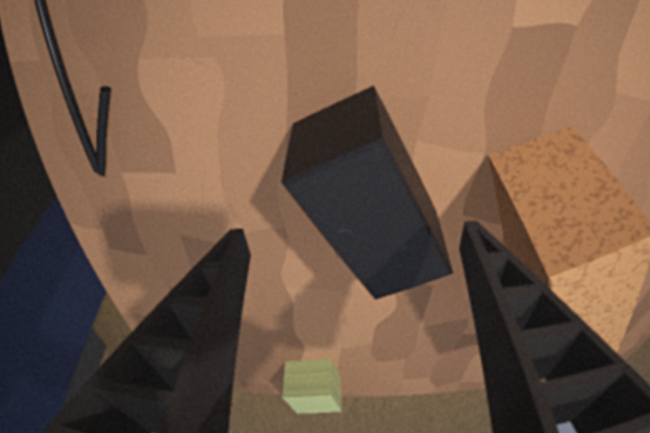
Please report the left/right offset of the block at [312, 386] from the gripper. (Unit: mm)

34 mm left.

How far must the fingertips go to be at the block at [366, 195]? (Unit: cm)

1.7 cm.

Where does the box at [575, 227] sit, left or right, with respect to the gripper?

Right.

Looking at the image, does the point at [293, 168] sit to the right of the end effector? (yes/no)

No.

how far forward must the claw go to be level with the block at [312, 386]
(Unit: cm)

3.6 cm.

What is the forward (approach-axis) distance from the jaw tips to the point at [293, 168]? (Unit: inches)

0.9 in.

